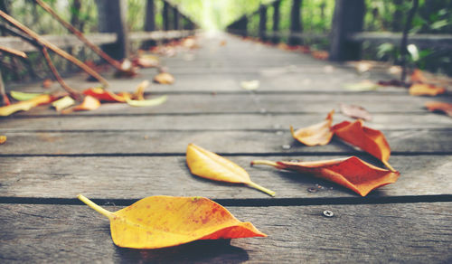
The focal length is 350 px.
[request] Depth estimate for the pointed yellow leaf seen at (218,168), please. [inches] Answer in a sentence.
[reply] It's roughly 13.1 inches from the lens.
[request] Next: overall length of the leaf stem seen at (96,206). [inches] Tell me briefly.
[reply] Roughly 1.3 inches.
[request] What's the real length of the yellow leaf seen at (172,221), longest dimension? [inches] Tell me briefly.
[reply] Approximately 5.5 inches.
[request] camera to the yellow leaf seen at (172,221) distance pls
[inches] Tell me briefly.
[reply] Roughly 10.2 inches from the viewpoint.
